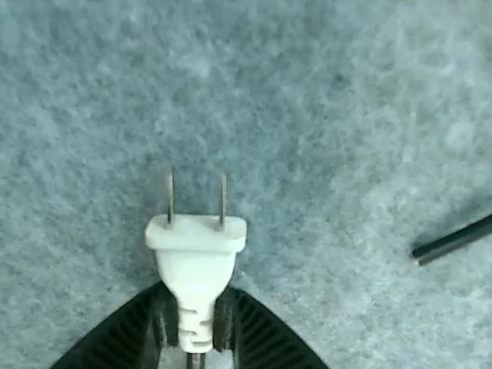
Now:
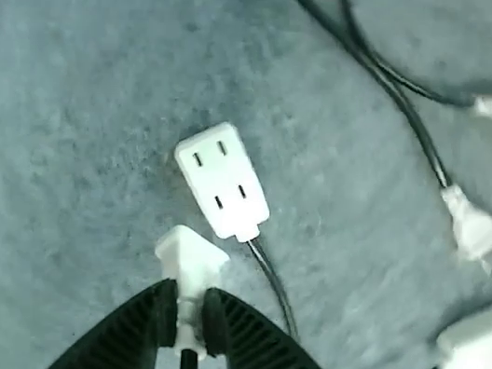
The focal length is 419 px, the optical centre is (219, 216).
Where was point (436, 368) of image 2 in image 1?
out of view
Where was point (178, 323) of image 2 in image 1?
moved
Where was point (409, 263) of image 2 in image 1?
out of view
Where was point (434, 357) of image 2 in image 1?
out of view
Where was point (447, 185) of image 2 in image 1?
out of view
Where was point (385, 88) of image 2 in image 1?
out of view
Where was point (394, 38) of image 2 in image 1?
out of view
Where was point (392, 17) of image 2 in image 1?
out of view
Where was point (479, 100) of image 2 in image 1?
out of view
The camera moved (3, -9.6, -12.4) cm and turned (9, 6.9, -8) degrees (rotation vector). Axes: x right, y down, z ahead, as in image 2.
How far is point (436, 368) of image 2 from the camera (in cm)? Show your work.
In image 1: out of view, so can't triangulate
Estimated depth ≈ 23.3 cm
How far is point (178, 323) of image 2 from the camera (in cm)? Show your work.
In image 1: it moved, so can't triangulate
Estimated depth ≈ 12.2 cm
